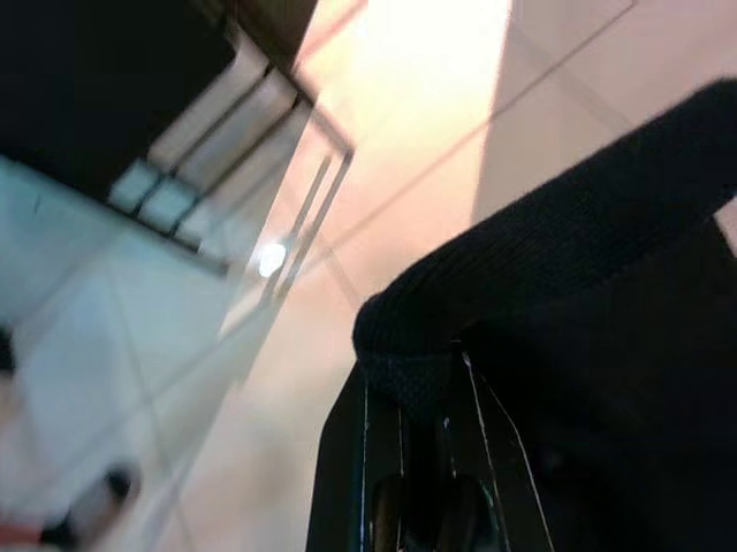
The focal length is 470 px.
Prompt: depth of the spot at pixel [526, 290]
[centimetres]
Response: Approximately 7.1 centimetres.

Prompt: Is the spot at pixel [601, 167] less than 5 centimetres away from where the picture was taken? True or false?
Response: False.

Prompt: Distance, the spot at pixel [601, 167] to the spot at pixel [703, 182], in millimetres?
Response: Straight line: 14 millimetres.

